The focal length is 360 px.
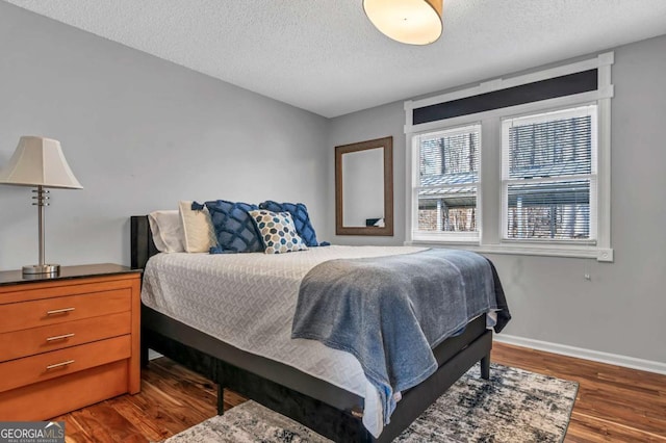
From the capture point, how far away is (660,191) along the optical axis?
105 inches

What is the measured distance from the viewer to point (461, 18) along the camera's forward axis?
7.94 ft

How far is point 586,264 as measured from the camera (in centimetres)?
295

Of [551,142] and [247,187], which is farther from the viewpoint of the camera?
[247,187]

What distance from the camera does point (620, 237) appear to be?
2811 millimetres

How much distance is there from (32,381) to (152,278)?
86 centimetres

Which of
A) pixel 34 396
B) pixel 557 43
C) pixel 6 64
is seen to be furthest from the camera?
pixel 557 43

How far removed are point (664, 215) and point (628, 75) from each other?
43.9 inches

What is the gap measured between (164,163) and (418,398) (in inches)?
105

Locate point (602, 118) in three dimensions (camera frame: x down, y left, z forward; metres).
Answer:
(-0.83, -2.15, 2.88)

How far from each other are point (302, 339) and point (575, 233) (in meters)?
2.66

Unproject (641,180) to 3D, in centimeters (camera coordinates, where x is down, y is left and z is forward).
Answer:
(-31, -234, 273)

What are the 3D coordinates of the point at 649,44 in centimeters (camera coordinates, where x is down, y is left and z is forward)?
(-134, -240, 272)

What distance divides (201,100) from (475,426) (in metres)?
3.28

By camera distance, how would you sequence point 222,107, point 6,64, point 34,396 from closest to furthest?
point 34,396 < point 6,64 < point 222,107

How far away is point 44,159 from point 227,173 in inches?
63.6

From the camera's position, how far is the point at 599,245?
290 centimetres

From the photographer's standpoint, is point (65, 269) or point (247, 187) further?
point (247, 187)

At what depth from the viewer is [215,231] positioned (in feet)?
9.12

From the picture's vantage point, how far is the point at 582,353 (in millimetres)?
2953

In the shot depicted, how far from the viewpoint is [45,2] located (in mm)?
2262

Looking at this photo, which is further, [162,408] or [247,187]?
[247,187]

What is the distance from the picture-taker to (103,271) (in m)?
2.21
